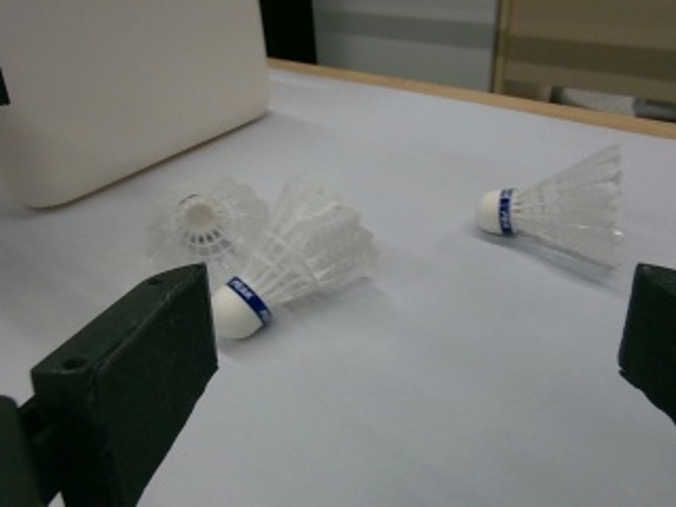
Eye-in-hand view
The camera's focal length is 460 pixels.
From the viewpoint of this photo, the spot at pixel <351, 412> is 7.1 inches away.
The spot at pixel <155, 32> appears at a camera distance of 13.4 inches.
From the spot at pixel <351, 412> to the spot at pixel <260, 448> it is 1.4 inches.
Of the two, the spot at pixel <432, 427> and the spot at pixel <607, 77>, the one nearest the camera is the spot at pixel <432, 427>.
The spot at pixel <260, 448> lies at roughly 6.8 inches from the camera.
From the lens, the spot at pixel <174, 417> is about 3.1 inches away.
